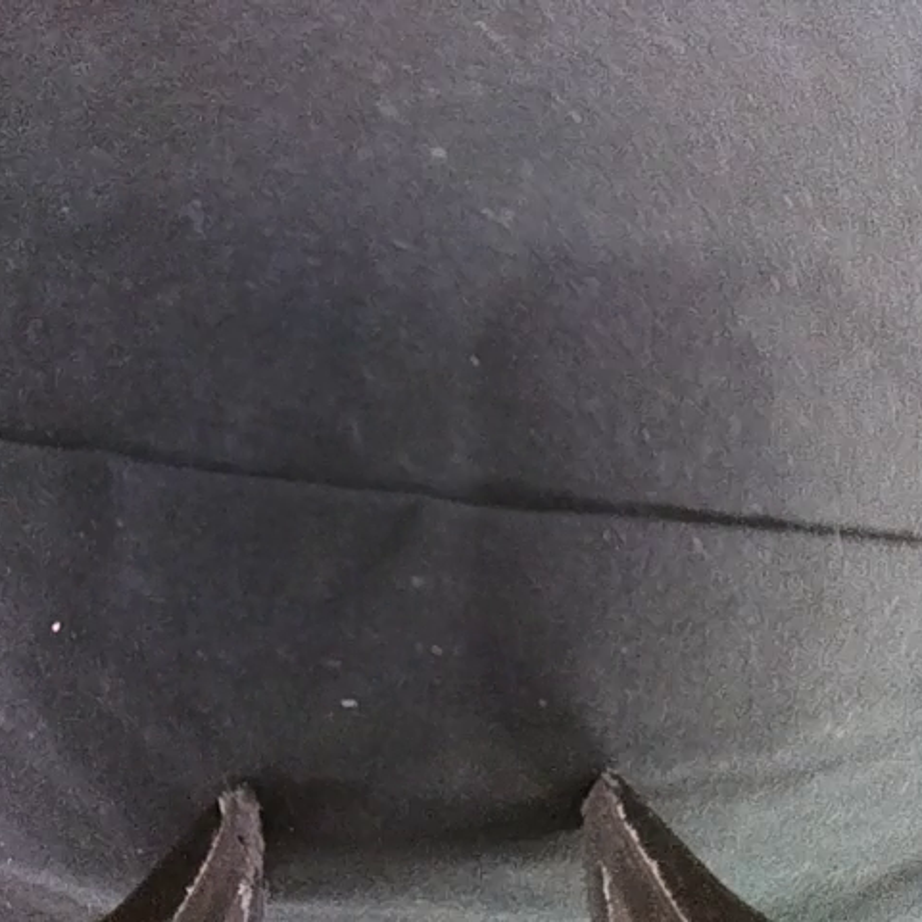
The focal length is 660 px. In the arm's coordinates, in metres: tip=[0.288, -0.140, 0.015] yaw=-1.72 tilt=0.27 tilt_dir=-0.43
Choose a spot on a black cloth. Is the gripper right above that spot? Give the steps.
Black cloth: at (398, 413)
Where the gripper would land: (425, 811)
Gap right in the picture ≈ -0.003 m
Gap up in the picture ≈ 0.061 m
Picture right, in the arm's axes = (cos(yaw), sin(yaw)) = (cos(-1.72), sin(-1.72)) = (-0.149, -0.989)
Picture up, in the arm's axes = (-sin(yaw), cos(yaw)) = (0.989, -0.149)
Move = gap right · picture right + gap up · picture up = -0.003 · (-0.149, -0.989) + 0.061 · (0.989, -0.149) = (0.061, -0.006) m
Target = tip + move = (0.288, -0.140) + (0.061, -0.006) = (0.349, -0.146) m
Distance to move = √(0.061² + (-0.006)²) = 0.061 m
Lined up (within 0.02 m)? 0.061 ≥ 0.02, so no
